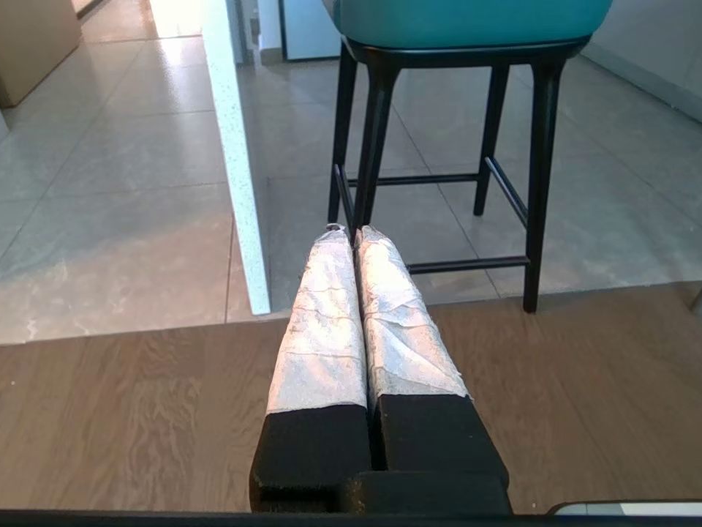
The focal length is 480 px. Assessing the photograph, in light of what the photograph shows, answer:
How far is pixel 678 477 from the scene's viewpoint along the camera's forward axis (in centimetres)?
79.5

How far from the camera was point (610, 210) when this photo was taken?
1.368m

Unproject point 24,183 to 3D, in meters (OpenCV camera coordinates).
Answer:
(-1.083, -0.267, 1.483)

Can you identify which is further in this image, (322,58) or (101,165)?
(322,58)

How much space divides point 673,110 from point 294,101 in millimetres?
1444

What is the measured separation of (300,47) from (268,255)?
61.18 inches

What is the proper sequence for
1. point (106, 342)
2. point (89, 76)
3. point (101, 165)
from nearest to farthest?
1. point (106, 342)
2. point (101, 165)
3. point (89, 76)

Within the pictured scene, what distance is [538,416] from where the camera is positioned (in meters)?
0.872

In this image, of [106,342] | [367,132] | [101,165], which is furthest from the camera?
[101,165]

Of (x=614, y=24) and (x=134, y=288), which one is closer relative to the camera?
(x=134, y=288)

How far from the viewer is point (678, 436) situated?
33.44 inches

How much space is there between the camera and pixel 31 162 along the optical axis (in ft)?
5.251

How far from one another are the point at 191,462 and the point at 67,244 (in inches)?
30.55

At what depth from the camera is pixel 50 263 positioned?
3.831ft

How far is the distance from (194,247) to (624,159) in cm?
136.6

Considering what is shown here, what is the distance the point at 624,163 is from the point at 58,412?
66.64 inches

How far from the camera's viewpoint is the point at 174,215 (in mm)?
1342

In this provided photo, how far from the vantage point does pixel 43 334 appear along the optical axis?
0.987 m

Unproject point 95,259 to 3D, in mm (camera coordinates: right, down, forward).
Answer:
(-663, -11, 1179)

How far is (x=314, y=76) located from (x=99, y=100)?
976mm

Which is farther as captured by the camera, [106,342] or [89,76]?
[89,76]

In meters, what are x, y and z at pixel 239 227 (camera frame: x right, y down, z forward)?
(-0.211, -0.069, 0.887)

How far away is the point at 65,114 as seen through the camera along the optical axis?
1.926m
